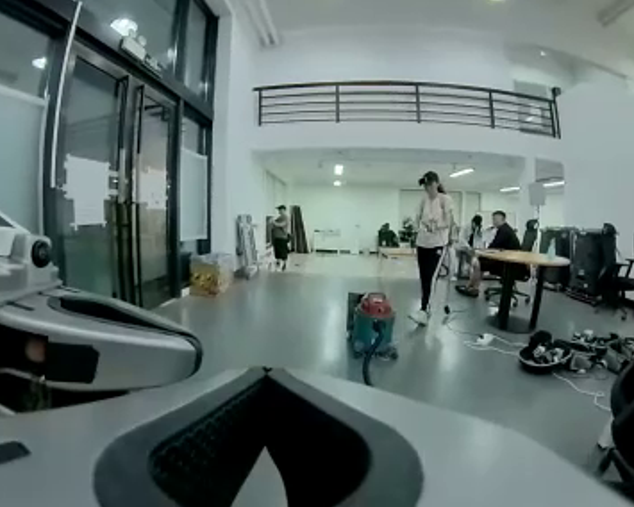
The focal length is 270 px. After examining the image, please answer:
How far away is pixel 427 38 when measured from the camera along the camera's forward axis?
14.955ft

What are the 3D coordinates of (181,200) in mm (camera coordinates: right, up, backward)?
(-1778, 698, -3225)

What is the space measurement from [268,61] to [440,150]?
3876 mm

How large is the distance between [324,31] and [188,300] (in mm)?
5753

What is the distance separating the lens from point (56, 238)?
1390 mm

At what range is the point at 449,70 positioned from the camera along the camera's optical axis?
15.202 feet

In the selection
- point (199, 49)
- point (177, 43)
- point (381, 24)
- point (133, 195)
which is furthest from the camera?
point (381, 24)

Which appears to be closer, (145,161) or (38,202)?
(38,202)

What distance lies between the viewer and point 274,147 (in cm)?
496.0

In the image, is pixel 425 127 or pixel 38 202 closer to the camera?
pixel 38 202

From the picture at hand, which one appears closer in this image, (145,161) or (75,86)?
(75,86)

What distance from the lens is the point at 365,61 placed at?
185.46 inches

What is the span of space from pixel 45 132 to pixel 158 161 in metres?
1.426

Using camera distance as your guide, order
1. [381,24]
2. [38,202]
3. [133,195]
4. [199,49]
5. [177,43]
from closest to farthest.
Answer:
1. [38,202]
2. [133,195]
3. [177,43]
4. [199,49]
5. [381,24]

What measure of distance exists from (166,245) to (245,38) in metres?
4.170

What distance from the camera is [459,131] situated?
15.216ft

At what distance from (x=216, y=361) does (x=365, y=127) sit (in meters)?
4.626

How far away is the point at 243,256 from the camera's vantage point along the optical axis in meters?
4.619

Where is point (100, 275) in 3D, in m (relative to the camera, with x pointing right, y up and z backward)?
(-1.893, -0.221, -1.923)

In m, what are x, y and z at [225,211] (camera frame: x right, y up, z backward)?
(-1.401, 0.653, -3.976)

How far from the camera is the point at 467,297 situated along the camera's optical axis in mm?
3826

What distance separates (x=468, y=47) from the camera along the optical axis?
4.542m

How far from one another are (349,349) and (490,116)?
527.9cm
